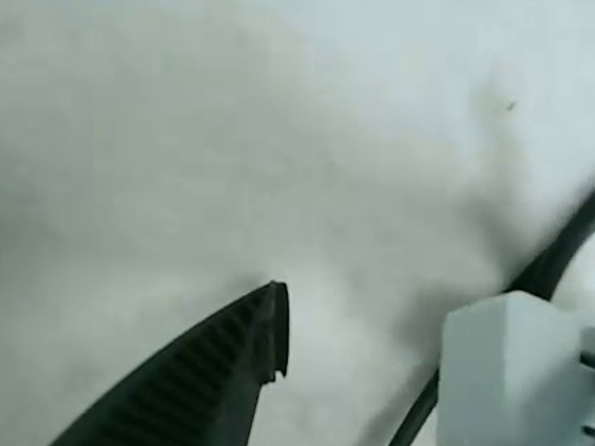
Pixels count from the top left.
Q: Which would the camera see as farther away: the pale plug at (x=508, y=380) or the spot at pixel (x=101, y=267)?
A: The spot at pixel (x=101, y=267) lies farther out.
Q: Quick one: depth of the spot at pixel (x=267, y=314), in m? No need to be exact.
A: 0.12 m or so.
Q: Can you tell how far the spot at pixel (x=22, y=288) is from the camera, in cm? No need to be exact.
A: The depth is 15 cm.
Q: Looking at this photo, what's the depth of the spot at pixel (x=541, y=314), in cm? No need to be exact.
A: 12 cm.
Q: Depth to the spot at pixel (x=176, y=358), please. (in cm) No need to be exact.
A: 10 cm.
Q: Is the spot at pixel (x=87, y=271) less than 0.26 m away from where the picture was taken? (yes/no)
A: yes
